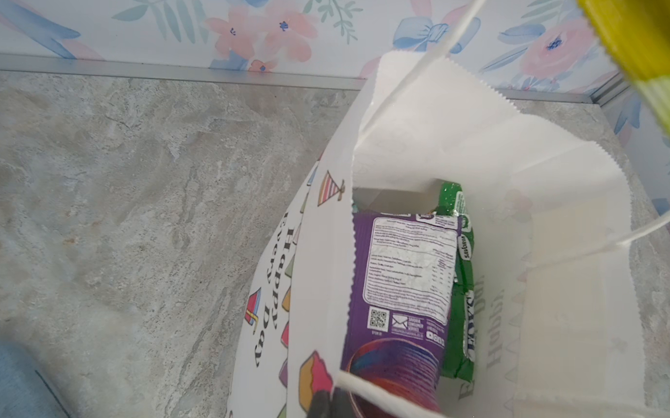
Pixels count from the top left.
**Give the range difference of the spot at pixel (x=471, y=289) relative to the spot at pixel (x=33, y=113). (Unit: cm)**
Looks like -12.9 centimeters.

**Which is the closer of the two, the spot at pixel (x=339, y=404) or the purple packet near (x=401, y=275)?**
Closer: the spot at pixel (x=339, y=404)

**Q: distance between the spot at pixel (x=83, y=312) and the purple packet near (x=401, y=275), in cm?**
Looks like 29.8 centimeters.

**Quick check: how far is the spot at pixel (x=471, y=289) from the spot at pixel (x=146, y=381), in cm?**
They're about 29.2 centimeters apart.

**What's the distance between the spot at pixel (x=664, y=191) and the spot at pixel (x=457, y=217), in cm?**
roughly 73.8 centimeters

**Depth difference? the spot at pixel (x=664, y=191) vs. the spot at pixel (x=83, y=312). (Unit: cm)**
That's about 36.5 centimeters.

